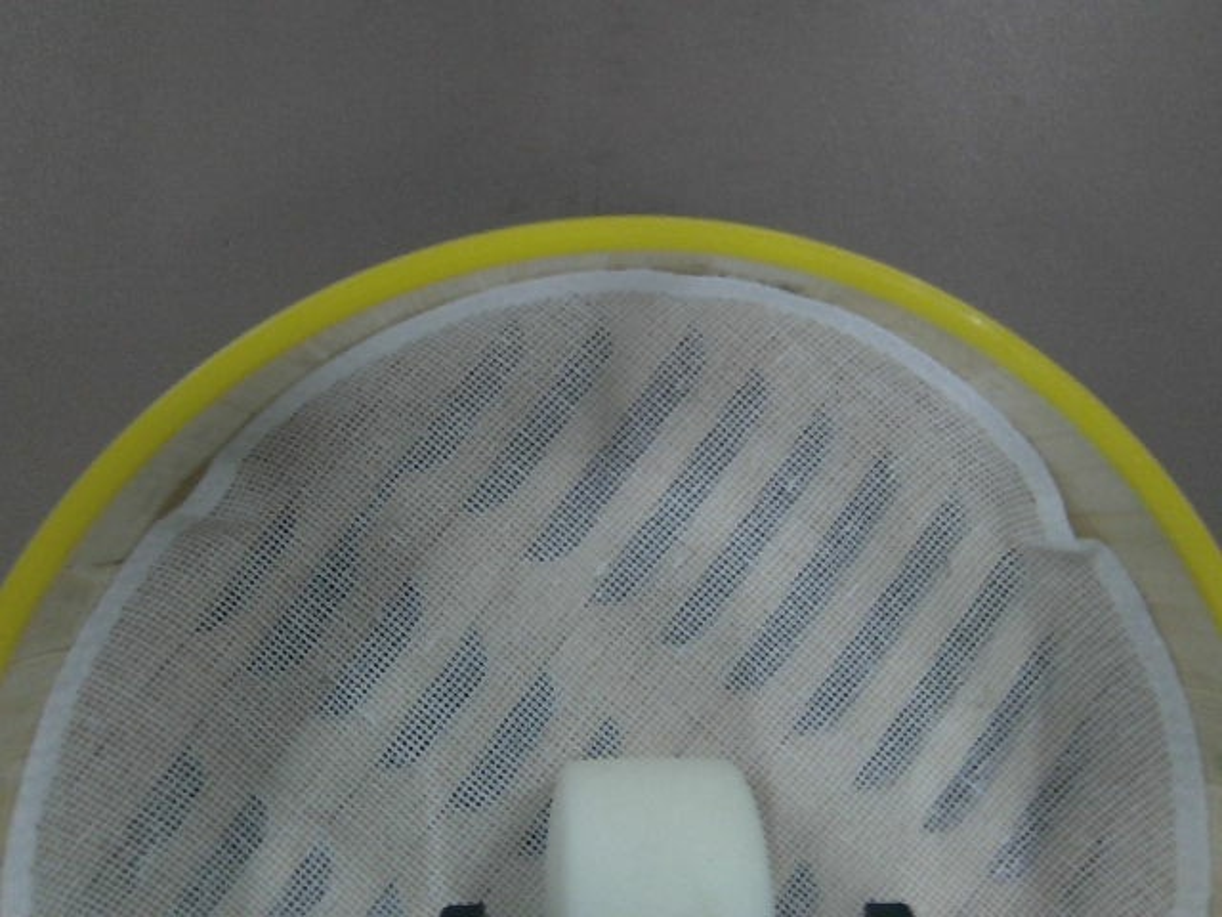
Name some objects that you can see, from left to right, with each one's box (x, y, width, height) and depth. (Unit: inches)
1. yellow rimmed steamer basket: [0, 216, 1222, 701], 6.6 in
2. white mesh cloth: [4, 271, 1205, 646], 6.8 in
3. white plastic block: [546, 758, 227, 159], 5.4 in

